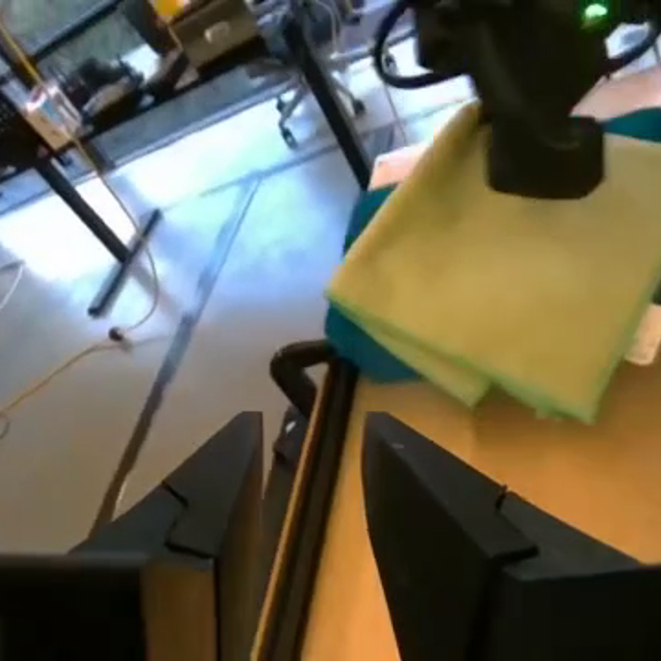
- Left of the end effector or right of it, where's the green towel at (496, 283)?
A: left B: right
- B
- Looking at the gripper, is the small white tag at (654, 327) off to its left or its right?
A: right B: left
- A
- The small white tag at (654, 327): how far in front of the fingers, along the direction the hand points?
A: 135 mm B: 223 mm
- B
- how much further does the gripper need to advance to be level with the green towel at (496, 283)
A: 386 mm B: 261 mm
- B
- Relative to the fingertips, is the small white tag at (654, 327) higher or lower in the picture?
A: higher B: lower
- A
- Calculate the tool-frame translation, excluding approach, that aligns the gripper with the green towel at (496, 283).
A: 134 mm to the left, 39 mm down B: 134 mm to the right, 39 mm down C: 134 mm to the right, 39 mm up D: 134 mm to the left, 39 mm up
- B
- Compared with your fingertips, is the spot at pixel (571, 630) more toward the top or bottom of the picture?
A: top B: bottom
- B
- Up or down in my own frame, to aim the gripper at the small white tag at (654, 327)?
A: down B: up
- A
